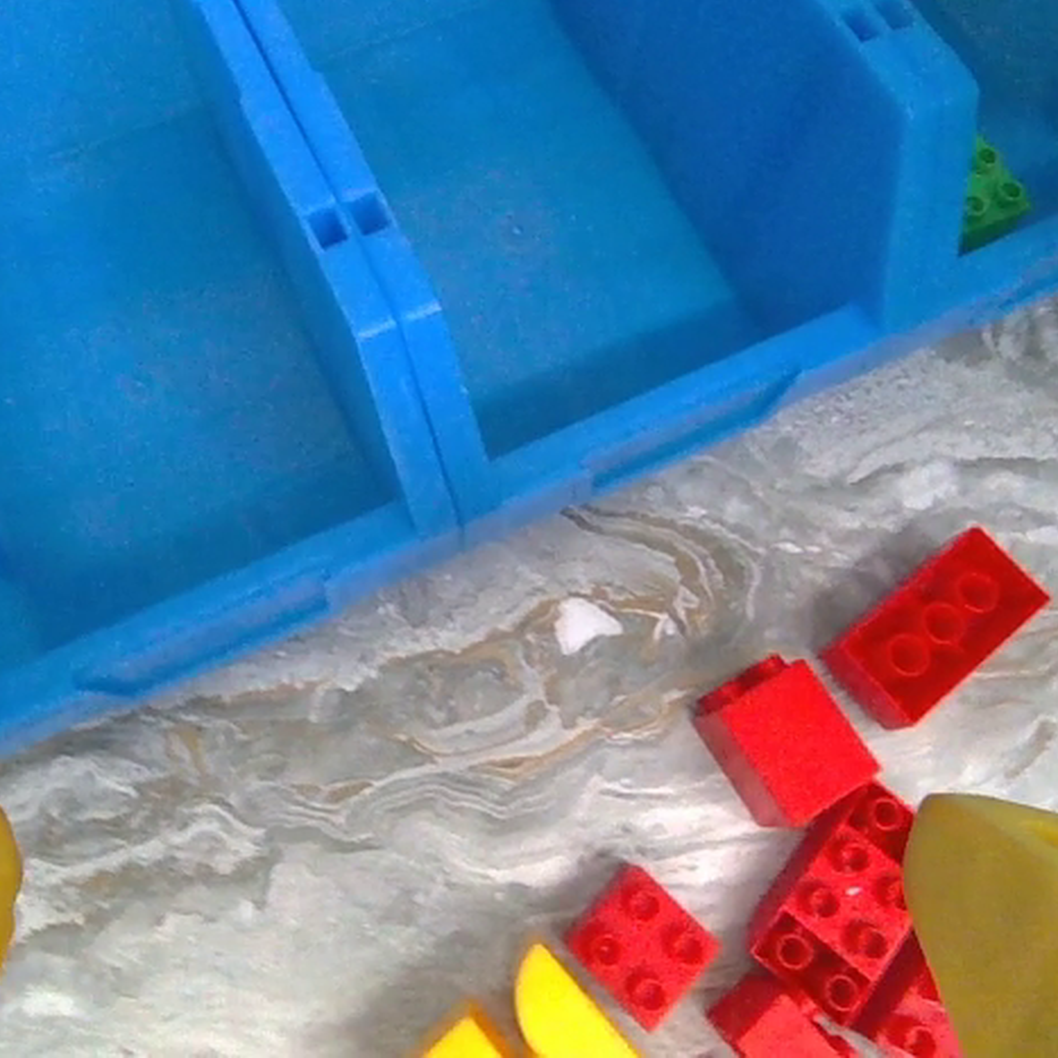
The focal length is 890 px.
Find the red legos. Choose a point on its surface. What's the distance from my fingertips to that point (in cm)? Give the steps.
Where the fingertips would meet: at (456, 850), depth ≈ 9.3 cm
Red legos: at (791, 744), depth ≈ 25.6 cm
Ahead = object depth − fingertip depth = 25.6 − 9.3 = 16.3 cm
Right of the fingertips ≈ 9.9 cm
Down from the fingertips ≈ 3.1 cm
Distance = √(ahead² + right² + down²) = √(16.3² + 9.9² + 3.1²) = 19.3 cm
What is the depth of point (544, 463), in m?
0.256
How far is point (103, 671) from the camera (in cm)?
24.1
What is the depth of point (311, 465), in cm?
31.3
